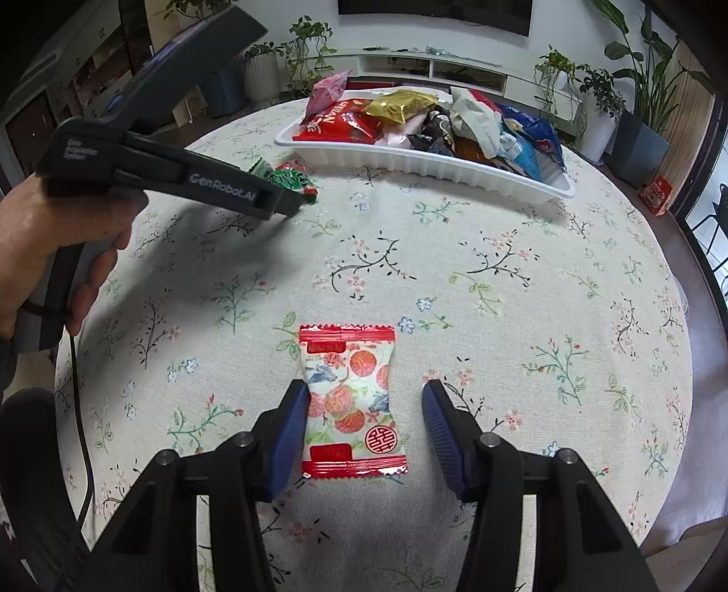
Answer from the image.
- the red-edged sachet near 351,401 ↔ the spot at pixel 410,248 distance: 0.101 meters
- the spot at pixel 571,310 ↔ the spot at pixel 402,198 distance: 0.144 meters
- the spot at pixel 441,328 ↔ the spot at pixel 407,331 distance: 0.018 meters
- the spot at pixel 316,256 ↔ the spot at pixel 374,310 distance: 0.052 meters
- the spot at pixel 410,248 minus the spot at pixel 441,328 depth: 0.029 meters
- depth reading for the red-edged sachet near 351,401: 0.116 meters
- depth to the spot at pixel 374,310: 0.146 meters
